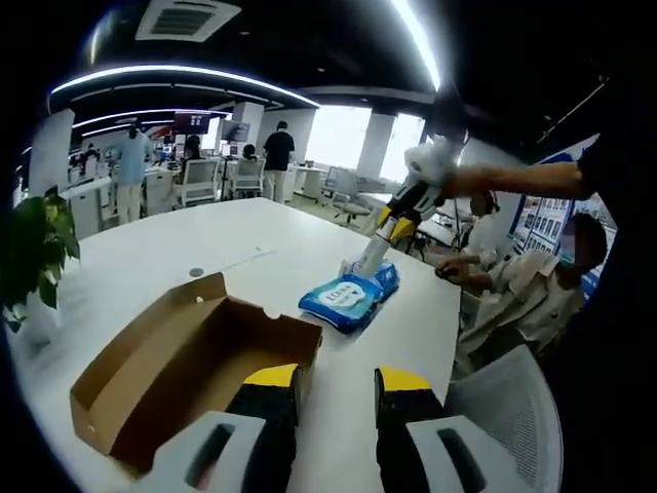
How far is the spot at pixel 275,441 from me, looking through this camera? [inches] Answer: 2.0 in
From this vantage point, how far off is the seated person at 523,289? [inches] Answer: 27.0 in
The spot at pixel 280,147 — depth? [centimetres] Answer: 282.7 cm
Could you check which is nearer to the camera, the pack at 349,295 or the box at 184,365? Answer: the box
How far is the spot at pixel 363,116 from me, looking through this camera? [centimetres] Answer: 380.8 cm
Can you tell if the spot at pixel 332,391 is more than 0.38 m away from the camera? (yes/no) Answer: no
